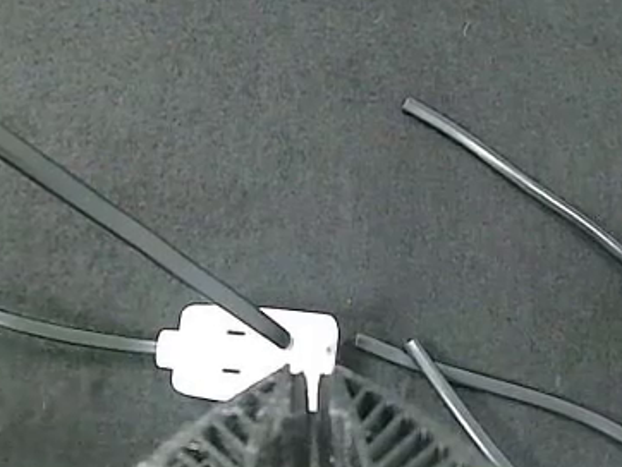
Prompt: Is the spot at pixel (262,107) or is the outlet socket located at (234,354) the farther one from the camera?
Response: the spot at pixel (262,107)

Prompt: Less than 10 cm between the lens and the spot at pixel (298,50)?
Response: no

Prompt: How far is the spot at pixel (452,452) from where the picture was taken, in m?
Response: approx. 0.106 m

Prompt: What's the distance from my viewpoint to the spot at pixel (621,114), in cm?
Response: approx. 27.2 cm

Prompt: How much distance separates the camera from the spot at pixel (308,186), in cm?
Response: approx. 27.1 cm

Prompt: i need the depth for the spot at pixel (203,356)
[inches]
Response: approx. 9.5 in

